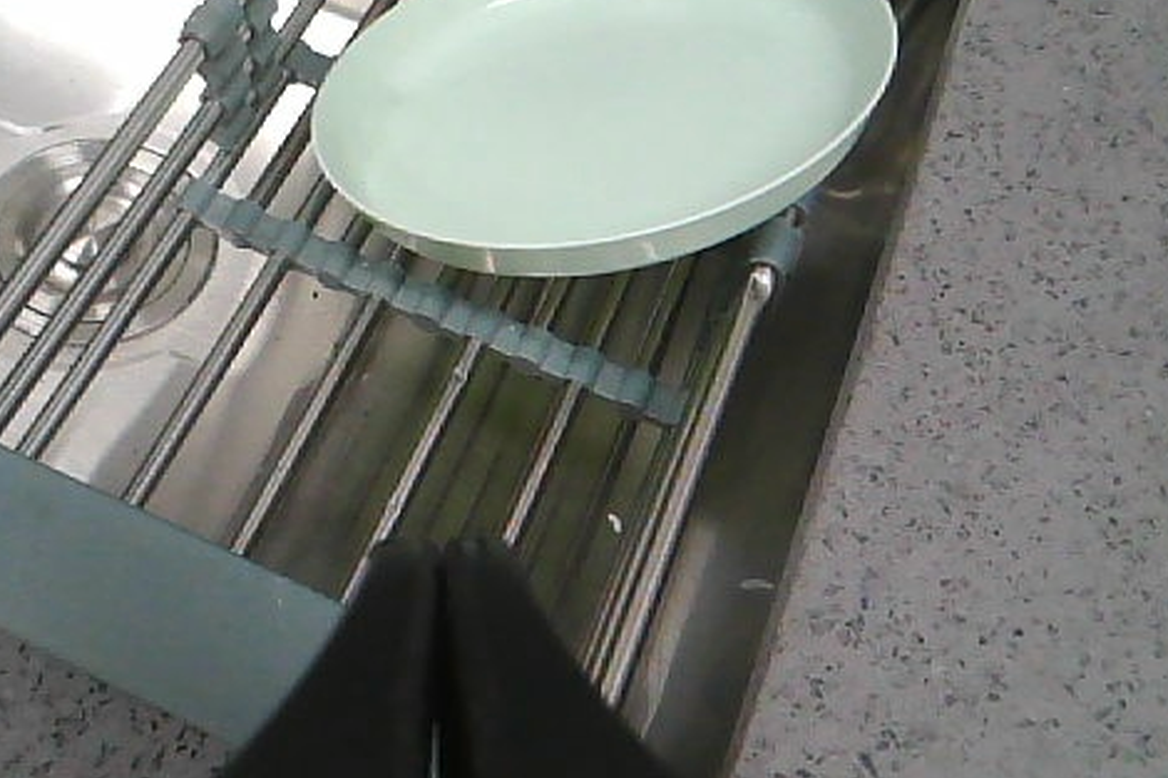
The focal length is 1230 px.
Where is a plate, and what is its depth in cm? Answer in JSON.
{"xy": [600, 100], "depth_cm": 41.3}
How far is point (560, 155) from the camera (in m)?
0.40
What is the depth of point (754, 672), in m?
0.27
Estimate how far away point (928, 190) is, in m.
0.35
